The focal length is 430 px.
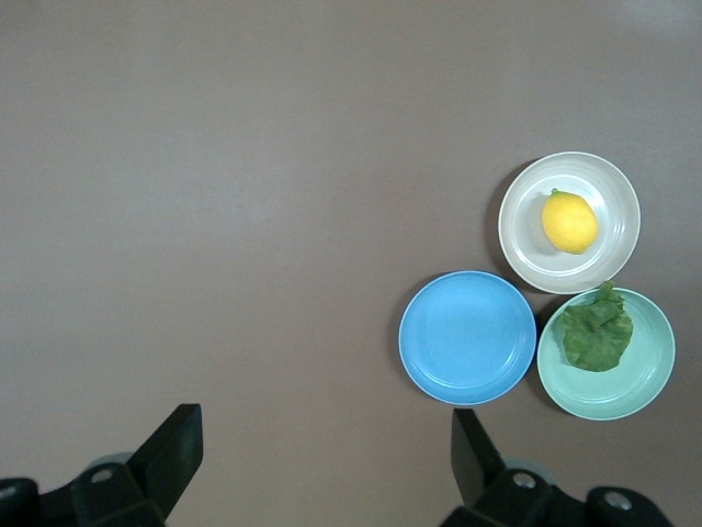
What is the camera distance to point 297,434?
658 mm

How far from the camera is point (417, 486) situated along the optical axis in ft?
2.177

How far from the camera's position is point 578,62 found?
0.591 m

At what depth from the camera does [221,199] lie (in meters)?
0.620

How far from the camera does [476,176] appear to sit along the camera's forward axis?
61.0cm

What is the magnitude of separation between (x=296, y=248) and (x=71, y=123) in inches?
14.67

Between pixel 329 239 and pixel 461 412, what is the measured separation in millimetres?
494

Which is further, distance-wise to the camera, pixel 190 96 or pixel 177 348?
pixel 177 348

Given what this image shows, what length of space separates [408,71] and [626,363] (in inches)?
21.08

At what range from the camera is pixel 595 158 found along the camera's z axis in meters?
0.581

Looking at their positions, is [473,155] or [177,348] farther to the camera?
[177,348]

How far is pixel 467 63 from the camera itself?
0.594 meters

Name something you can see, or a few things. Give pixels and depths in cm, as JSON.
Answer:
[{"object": "mint plate", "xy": [647, 384], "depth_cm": 62.6}, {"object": "beige-white plate", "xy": [527, 253], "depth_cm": 61.0}, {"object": "lemon", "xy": [569, 220], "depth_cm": 54.7}, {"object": "lettuce", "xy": [595, 333], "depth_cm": 61.2}]

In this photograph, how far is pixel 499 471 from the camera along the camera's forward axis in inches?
4.47

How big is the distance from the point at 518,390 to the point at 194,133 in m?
0.612

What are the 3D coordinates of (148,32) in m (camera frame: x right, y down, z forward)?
(-0.291, -0.333, 0.596)

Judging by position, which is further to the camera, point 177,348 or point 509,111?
point 177,348

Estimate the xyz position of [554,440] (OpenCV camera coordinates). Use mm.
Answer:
(309, 266, 651)
